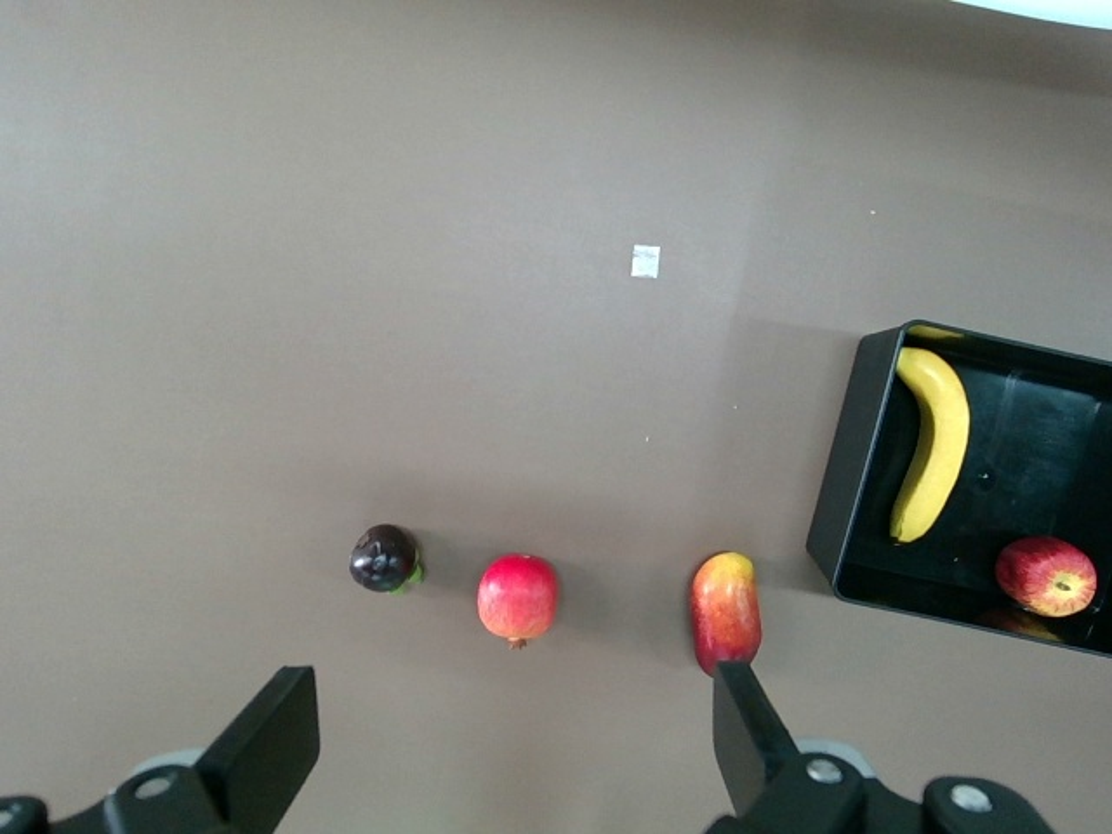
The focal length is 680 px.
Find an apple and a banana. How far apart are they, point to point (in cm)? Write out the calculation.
Apple: at (1045, 572), depth ≈ 60.9 cm
Banana: at (925, 372), depth ≈ 61.3 cm
Gap in the image plane ≈ 21.2 cm
Depth gap = 61.3 − 60.9 = 0.4 cm
Total distance = √(gap in the image plane² + depth gap²) = √(21.2² + 0.4²) = 21.2 cm
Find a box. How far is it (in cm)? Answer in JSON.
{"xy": [1036, 468], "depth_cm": 64.9}
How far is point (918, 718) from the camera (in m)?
0.683
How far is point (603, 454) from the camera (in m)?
0.652
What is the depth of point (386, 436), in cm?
65.5
